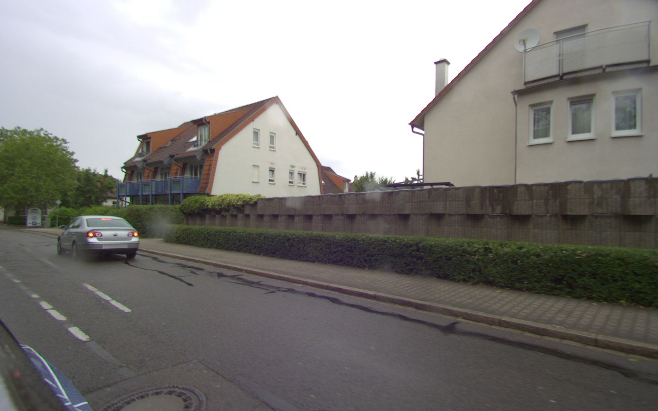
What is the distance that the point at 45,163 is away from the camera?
152 feet

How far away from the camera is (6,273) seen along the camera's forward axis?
8.58m

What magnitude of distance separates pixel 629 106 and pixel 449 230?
7.23 m

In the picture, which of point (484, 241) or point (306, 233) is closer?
point (484, 241)

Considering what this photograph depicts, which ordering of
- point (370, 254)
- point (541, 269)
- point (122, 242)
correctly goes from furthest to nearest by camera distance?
point (122, 242), point (370, 254), point (541, 269)

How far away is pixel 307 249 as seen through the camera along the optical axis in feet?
33.9

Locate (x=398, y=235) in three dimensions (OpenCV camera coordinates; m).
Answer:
(2.03, 0.82, 9.36)

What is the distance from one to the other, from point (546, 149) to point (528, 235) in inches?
223

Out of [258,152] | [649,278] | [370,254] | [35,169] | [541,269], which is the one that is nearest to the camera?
[649,278]

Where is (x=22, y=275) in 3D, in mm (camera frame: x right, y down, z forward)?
(-7161, 1648, 8115)

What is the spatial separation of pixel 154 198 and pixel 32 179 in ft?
95.4

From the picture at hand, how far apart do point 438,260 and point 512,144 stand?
7.94m

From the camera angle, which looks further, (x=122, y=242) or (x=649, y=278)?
(x=122, y=242)

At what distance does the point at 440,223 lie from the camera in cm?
863

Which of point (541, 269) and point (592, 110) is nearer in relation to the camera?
point (541, 269)

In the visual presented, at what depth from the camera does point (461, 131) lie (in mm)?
14170

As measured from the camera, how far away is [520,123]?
11939 millimetres

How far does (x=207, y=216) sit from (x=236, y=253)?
16.0 ft

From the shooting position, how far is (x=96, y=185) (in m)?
33.9

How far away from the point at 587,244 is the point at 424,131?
11525 millimetres

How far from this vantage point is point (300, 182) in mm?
32300

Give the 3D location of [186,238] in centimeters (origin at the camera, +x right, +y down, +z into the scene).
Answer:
(-637, 156, 1591)

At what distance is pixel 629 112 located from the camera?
10227 millimetres
